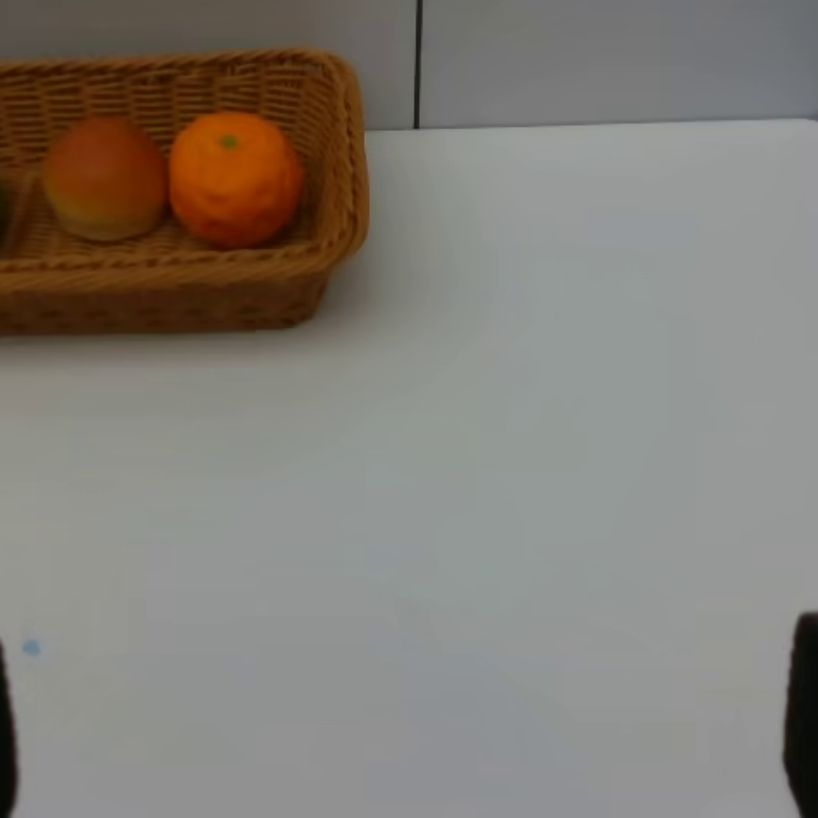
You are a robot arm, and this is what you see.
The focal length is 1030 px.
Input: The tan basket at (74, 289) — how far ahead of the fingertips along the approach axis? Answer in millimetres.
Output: 378
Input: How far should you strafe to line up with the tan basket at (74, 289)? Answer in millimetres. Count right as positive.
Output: -140
